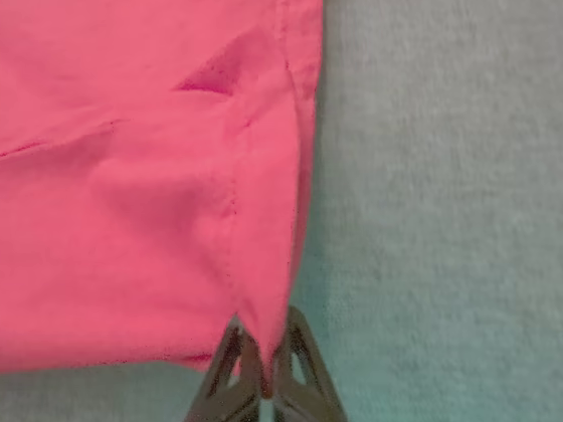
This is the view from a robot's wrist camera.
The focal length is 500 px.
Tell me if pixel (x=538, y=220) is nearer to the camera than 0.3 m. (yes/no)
Yes.
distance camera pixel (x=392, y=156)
0.164 m.
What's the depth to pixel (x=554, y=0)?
0.187 m.
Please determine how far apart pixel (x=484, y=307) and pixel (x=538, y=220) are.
0.032 m.
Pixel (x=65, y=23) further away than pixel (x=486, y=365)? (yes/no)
Yes.
